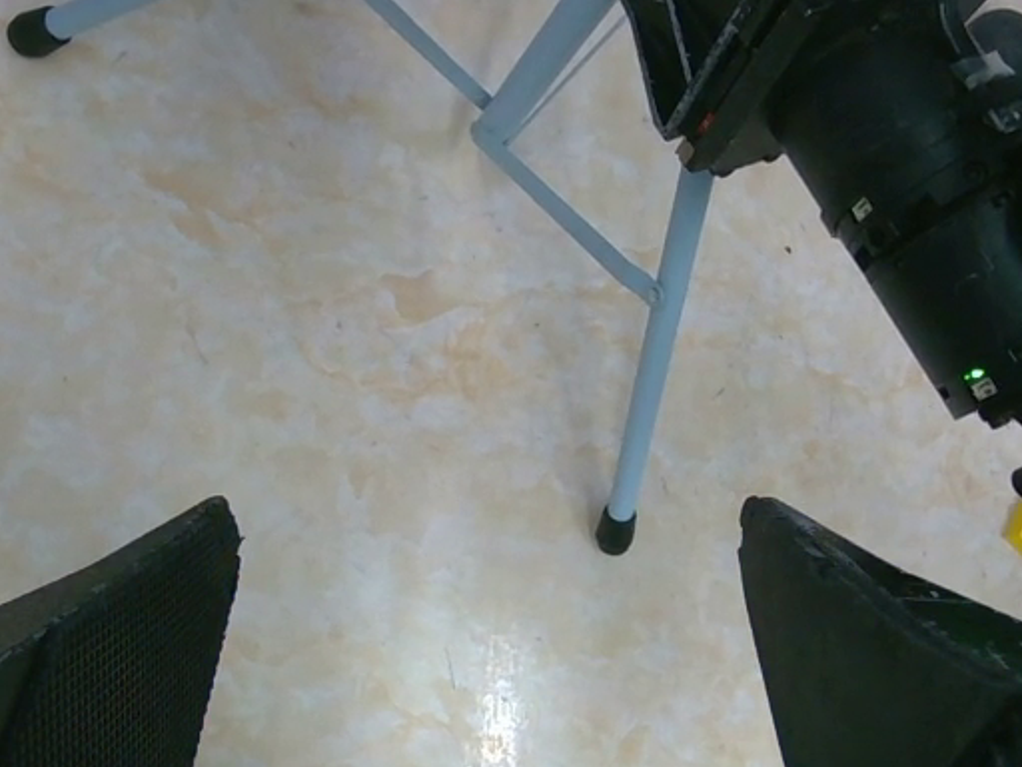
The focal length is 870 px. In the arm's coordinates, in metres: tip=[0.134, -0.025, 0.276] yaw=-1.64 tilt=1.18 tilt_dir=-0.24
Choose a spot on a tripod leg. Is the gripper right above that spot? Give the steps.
Tripod leg: pixel (683, 232)
Spot straight below the gripper: (263, 601)
Gap right in the picture ≈ 0.137 m
Gap up in the picture ≈ 0.143 m
Picture right, in the arm's axes = (cos(yaw), sin(yaw)) = (cos(-1.64), sin(-1.64)) = (-0.069, -0.998)
Picture up, in the arm's axes = (-sin(yaw), cos(yaw)) = (0.998, -0.069)
Move = gap right × picture right + gap up × picture up = 0.137 × (-0.069, -0.998) + 0.143 × (0.998, -0.069) = (0.133, -0.147) m
Goal = tip + move = (0.134, -0.025) + (0.133, -0.147) = (0.267, -0.172) m
Distance to move = √(0.133² + (-0.147)²) = 0.198 m
Lined up (within 0.02 m)? 0.198 ≥ 0.02, so no
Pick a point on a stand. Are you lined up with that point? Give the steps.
Stand: pixel (42, 28)
Spot straight below the gripper: (263, 601)
Gap right in the picture ≈ -0.120 m
Gap up in the picture ≈ 0.248 m
Picture right, in the arm's axes = (cos(yaw), sin(yaw)) = (cos(-1.64), sin(-1.64)) = (-0.069, -0.998)
Picture up, in the arm's axes = (-sin(yaw), cos(yaw)) = (0.998, -0.069)
Move = gap right × picture right + gap up × picture up = -0.120 × (-0.069, -0.998) + 0.248 × (0.998, -0.069) = (0.256, 0.103) m
Goal = tip + move = (0.134, -0.025) + (0.256, 0.103) = (0.390, 0.078) m
Distance to move = √(0.256² + 0.103²) = 0.276 m
Lined up (within 0.02 m)? 0.276 ≥ 0.02, so no
